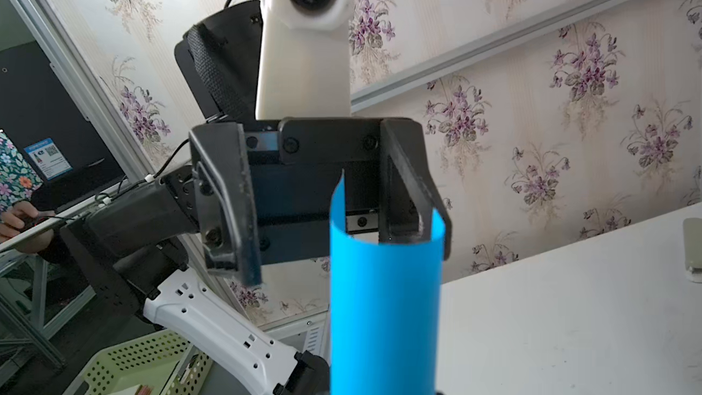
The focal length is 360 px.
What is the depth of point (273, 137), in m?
0.16
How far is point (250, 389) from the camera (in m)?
0.45
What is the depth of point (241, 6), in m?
0.22
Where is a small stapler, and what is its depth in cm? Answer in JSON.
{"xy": [699, 247], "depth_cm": 54.5}
